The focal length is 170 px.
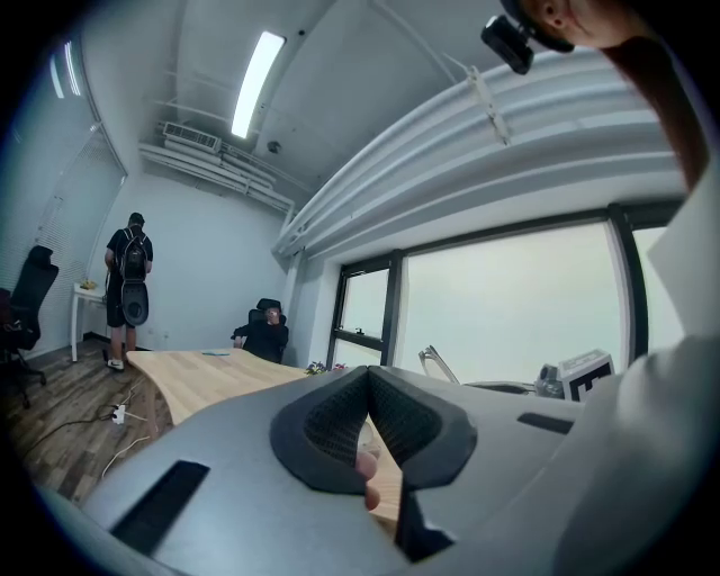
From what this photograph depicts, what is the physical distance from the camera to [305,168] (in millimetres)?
2289

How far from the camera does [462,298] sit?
3.761 feet

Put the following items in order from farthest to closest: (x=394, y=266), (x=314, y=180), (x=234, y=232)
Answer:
(x=314, y=180) > (x=234, y=232) > (x=394, y=266)

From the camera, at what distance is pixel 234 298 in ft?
7.188

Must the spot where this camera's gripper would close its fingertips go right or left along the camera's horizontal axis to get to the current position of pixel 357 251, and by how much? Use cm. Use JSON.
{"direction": "left", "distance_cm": 6.3}

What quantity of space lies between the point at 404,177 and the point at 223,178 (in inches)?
103.63

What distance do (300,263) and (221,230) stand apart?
137.7 centimetres

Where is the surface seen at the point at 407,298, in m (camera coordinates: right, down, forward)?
(0.404, 0.105, 1.483)

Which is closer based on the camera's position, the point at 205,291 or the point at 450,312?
the point at 450,312

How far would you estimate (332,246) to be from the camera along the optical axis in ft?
6.767

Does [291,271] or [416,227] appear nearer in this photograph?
[416,227]

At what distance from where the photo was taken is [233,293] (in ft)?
7.172

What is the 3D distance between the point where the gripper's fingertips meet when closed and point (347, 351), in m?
1.904

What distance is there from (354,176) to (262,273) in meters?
2.227

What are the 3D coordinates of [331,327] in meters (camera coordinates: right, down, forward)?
(-0.388, 0.513, 2.064)

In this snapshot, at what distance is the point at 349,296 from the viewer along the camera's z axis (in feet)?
6.880

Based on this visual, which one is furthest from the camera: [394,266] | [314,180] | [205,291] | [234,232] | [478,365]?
[314,180]

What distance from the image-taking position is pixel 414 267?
150.3 cm

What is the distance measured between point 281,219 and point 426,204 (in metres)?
2.580

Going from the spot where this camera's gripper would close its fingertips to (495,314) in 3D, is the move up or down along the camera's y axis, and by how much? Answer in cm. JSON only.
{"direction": "down", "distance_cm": 13.1}

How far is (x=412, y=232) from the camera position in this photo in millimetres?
1231

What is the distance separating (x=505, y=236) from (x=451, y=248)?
16.73 inches

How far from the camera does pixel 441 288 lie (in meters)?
1.281

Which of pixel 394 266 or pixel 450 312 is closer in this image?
pixel 450 312

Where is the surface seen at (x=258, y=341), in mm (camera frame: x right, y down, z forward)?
(-1221, 640, 1759)

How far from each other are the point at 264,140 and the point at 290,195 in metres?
0.964

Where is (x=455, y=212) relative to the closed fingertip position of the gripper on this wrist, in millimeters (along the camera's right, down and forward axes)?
(568, -521, 824)
